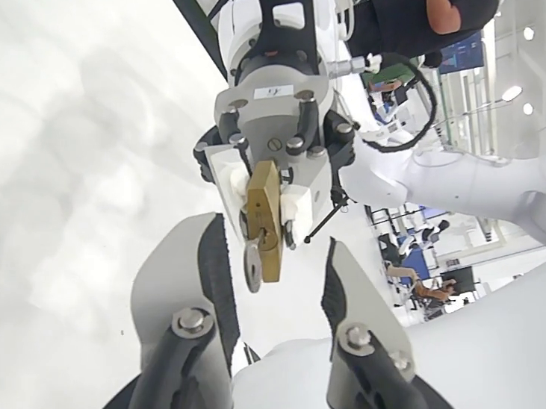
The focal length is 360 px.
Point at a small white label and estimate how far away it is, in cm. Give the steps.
Pixel: (276, 91)
Endpoints: (254, 94), (293, 89)
Span in the image = √((293 − 254)² + (94 − 89)²) = 39 px
Real span ≈ 2.3 cm
Depth = focal length × real span / span in the image = 360 × 2.3 / 39 = 21.2 cm
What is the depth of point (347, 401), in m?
0.09
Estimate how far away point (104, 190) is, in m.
0.32
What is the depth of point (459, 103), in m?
5.57
